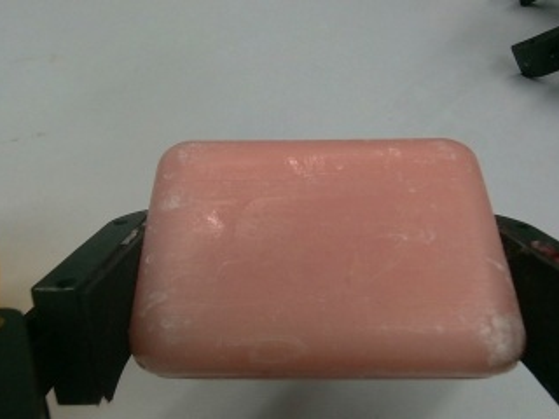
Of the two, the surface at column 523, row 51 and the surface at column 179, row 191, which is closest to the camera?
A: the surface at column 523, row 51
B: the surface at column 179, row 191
B: the surface at column 179, row 191
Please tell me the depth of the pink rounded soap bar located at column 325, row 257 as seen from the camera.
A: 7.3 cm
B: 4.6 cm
A: 7.3 cm
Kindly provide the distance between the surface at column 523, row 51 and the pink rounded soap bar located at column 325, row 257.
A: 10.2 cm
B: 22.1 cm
B: 22.1 cm
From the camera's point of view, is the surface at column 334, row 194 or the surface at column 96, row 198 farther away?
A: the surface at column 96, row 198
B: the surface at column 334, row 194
A: the surface at column 96, row 198
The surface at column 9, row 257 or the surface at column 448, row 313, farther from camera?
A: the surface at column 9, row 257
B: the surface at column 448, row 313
A: the surface at column 9, row 257
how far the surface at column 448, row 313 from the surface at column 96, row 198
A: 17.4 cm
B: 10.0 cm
A: 17.4 cm
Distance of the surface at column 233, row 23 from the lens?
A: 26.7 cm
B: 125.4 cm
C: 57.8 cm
A: 26.7 cm
